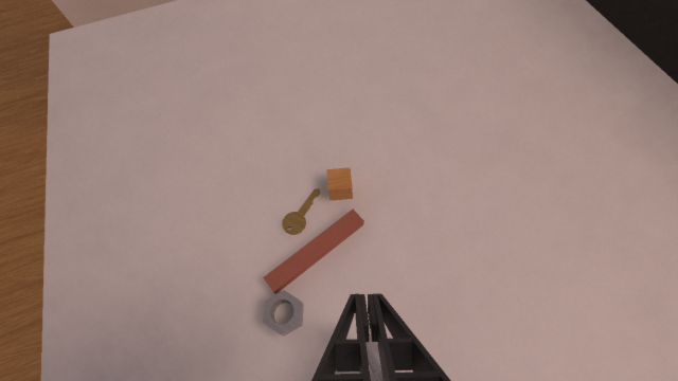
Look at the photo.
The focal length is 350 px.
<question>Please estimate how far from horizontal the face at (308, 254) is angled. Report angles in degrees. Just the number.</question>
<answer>1</answer>
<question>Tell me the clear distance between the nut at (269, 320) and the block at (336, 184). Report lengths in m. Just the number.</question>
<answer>0.103</answer>
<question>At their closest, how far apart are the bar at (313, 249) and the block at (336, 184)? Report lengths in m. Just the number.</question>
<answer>0.016</answer>
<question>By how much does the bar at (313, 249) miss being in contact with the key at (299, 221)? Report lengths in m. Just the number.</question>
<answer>0.017</answer>
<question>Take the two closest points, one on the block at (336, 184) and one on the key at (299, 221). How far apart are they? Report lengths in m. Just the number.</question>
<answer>0.010</answer>
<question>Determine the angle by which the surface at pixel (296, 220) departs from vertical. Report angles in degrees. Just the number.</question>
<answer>89</answer>
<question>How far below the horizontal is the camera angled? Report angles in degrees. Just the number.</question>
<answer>63</answer>
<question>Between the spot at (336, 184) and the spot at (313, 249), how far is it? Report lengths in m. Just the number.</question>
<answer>0.067</answer>
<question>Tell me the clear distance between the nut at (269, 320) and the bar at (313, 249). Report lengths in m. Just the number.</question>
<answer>0.005</answer>
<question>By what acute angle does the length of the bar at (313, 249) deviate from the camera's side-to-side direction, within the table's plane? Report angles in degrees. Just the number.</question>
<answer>39</answer>
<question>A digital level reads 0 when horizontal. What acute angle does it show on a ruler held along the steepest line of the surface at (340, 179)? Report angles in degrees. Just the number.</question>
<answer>0</answer>
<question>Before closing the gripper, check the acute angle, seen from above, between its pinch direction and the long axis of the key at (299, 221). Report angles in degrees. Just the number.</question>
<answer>65</answer>
